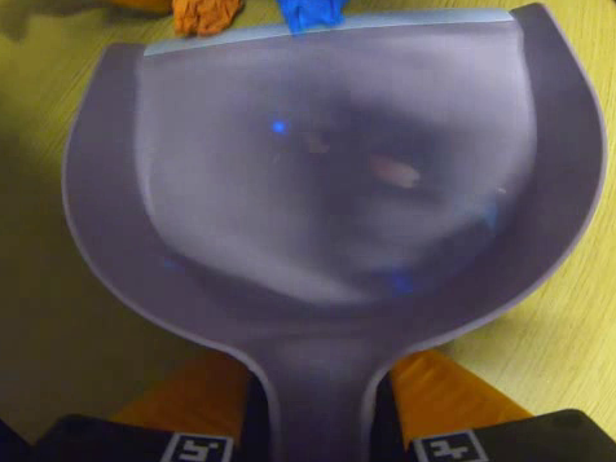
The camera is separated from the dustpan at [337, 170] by 6.1 in.
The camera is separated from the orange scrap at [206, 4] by 6.4 in.
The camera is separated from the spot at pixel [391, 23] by 6.0 in.
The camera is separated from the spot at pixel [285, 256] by 6.1 in.
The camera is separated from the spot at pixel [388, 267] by 5.8 in.
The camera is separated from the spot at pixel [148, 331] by 6.4 in.
